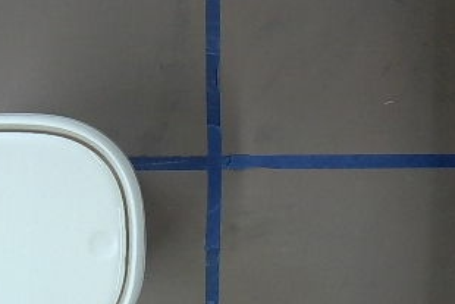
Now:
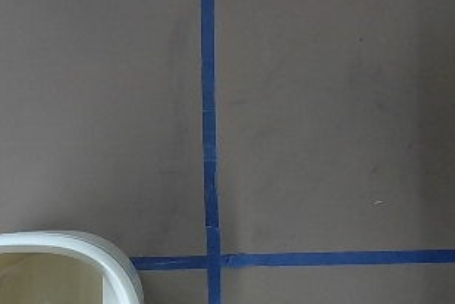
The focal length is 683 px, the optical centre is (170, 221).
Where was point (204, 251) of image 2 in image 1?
[205, 151]
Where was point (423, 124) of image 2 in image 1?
[440, 19]
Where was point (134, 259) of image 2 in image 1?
[132, 159]
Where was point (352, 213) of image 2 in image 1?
[362, 113]
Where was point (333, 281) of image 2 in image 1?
[339, 185]
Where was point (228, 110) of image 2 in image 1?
out of view
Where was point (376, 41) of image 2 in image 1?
out of view
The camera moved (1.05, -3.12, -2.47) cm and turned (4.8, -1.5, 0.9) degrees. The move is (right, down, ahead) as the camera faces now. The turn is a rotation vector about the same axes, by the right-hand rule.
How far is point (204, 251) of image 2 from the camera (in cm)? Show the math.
In image 1: (205, 151)
Lens distortion: small
With the camera's turn undone = (205, 151) rotated by (-4.8, 1.5, -0.9) degrees = (222, 208)
Shift in y = 208 − 251 = -43 px
Pixels from centre = 208 − 221 = -13 px
Depth = (focal length × move down − pixels from centre × move ahead) / shift = (683 × (-3.12) − (-13) × (-2.47)) / (-43) = (-2130.96 − 32.11) / (-43) = -2163.07 / (-43) = 50.3 cm
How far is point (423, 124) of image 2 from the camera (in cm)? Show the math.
In image 1: (440, 19)
Lens distortion: small
With the camera's turn undone = (440, 19) rotated by (-4.8, 1.5, -0.9) degrees = (452, 74)
Shift in y = 74 − 124 = -50 px
Pixels from centre = 74 − 221 = -147 px
Depth = (focal length × move down − pixels from centre × move ahead) / shift = (683 × (-3.12) − (-147) × (-2.47)) / (-50) = (-2130.96 − 363.09) / (-50) = -2494.05 / (-50) = 49.9 cm
